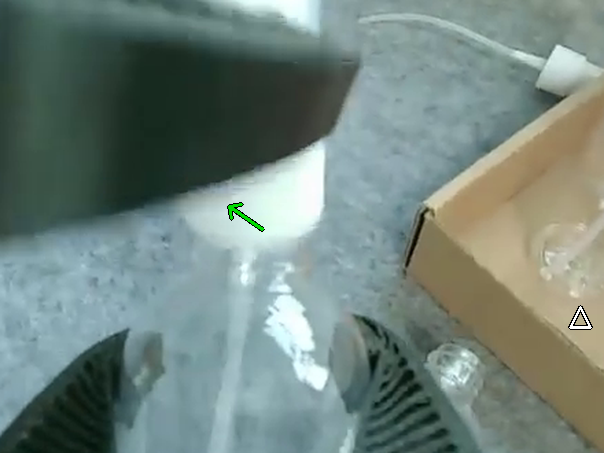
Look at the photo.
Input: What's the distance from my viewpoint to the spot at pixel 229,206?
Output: ~9.7 cm
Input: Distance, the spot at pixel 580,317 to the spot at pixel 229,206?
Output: ~19.8 cm
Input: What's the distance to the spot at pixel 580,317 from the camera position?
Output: ~25.0 cm
